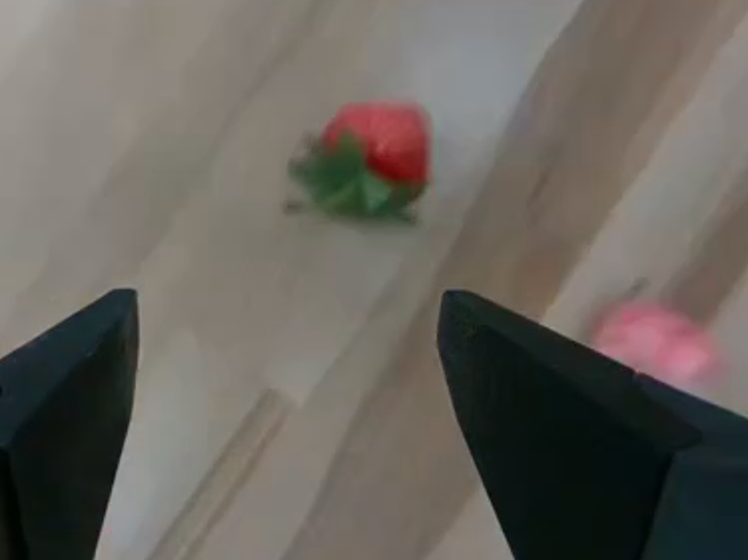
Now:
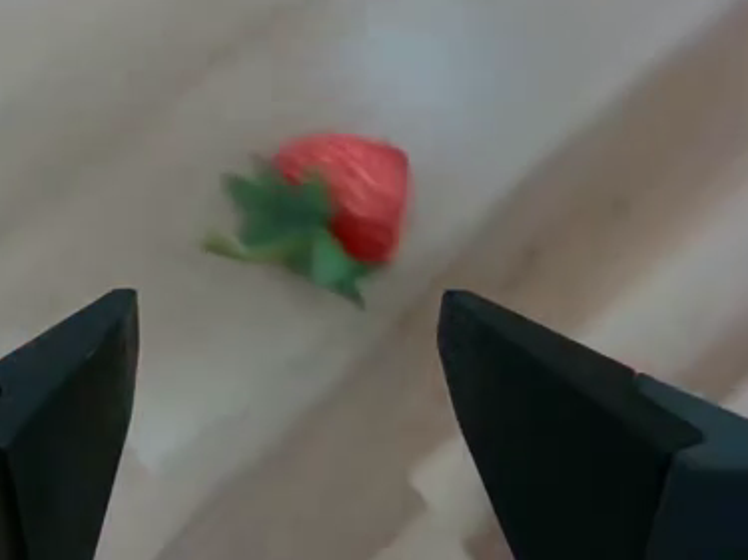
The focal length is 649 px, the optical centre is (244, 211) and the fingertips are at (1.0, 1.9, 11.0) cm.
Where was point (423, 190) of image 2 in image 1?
[444, 125]
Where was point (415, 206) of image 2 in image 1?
[443, 137]
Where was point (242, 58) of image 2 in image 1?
[275, 68]
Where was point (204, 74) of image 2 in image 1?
[250, 88]
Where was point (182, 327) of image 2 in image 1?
[287, 278]
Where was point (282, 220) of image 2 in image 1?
[336, 178]
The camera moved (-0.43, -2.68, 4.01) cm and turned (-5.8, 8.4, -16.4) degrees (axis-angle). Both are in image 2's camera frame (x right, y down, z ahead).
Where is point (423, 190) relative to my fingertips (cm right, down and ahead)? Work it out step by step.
In image 1: (444, 125)
Lens distortion: small
Corrected for the turn = (444, 125) rotated by (5.8, -8.4, 16.4) degrees = (372, 108)
Disparity in y = 108 - 190 = -82 px
Pixels from centre = 108 - 211 = -103 px
Depth = (focal length * move down - pixels from centre * move ahead) / disparity = (649 * (-2.68) - (-103) * 4.01) / (-82) = (-1739.32 - (-413.03)) / (-82) = -1326.29 / (-82) = 16.2 cm
Right of the camera = (x - centre x) * depth / focal length = (423 - 244) * 16.2 / 649 = 4.5 cm
Down from the camera = (y - centre y) * depth / focal length = (190 - 211) * 16.2 / 649 = -0.5 cm
From the fingertips = (right, down, depth) - fingertips = (4.5, -0.5, 16.2) - (1.0, 1.9, 11.0) = (3.5, -2.4, 5.2) cm
If I closed now, would that point be between the fingertips? no
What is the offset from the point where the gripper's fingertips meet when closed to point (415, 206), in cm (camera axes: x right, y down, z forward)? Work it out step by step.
In image 1: (443, 137)
Lens distortion: small
Corrected for the turn = (443, 137) rotated by (5.8, -8.4, 16.4) degrees = (367, 119)
Disparity in y = 119 - 206 = -87 px
Pixels from centre = 119 - 211 = -92 px
Depth = (focal length * move down - pixels from centre * move ahead) / disparity = (649 * (-2.68) - (-92) * 4.01) / (-87) = (-1739.32 - (-368.92)) / (-87) = -1370.4 / (-87) = 15.8 cm
Right of the camera = (x - centre x) * depth / focal length = (415 - 244) * 15.8 / 649 = 4.2 cm
Down from the camera = (y - centre y) * depth / focal length = (206 - 211) * 15.8 / 649 = -0.1 cm
From the fingertips = (right, down, depth) - fingertips = (4.2, -0.1, 15.8) - (1.0, 1.9, 11.0) = (3.2, -2.0, 4.8) cm
If I closed now, would that point be between the fingertips? no
